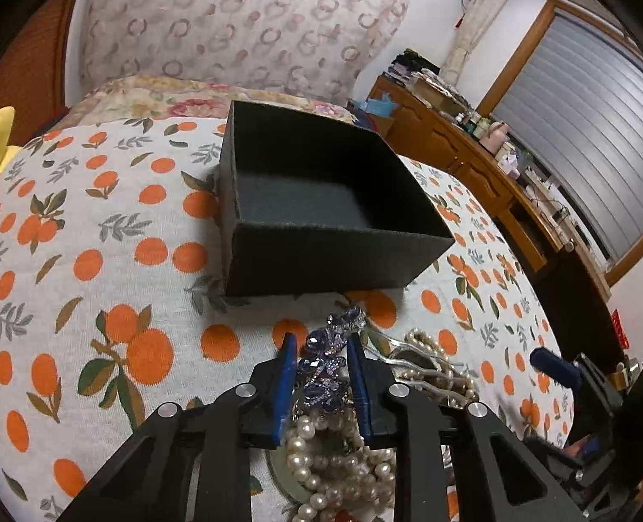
Distance of the wooden dresser at pixel <493, 174> from the lens?
Options: 0.605 meters | 1.126 meters | 0.174 meters | 0.325 meters
=> 1.126 meters
is the open black box at pixel <323, 217> further away than 0.12 meters from cam
Options: Yes | No
=> Yes
How far is the wooden dresser at pixel <493, 174> away from the purple sparkly hair ornament at pixel <327, 361>?
Options: 1.459 meters | 2.553 meters
=> 1.459 meters
how far the open black box at pixel <323, 217> from the point at <160, 311>
Options: 1.099 meters | 0.541 meters | 0.266 meters | 0.131 meters
=> 0.131 meters
At what distance from the camera does the purple sparkly hair ornament at pixel <327, 361> appear?
Options: 0.021 meters | 0.115 meters | 0.037 meters | 0.066 meters
=> 0.115 meters
